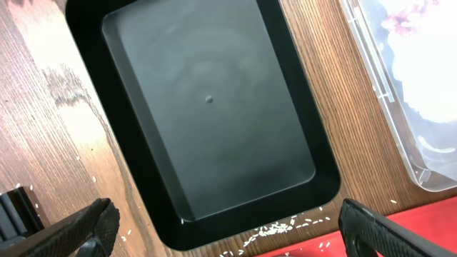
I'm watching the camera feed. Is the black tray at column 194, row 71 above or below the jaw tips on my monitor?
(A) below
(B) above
B
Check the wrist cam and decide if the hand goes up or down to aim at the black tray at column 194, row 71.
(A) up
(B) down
A
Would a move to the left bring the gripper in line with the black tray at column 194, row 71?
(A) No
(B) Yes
B
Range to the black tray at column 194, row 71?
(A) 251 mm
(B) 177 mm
A
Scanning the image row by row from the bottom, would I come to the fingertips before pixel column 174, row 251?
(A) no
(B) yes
A
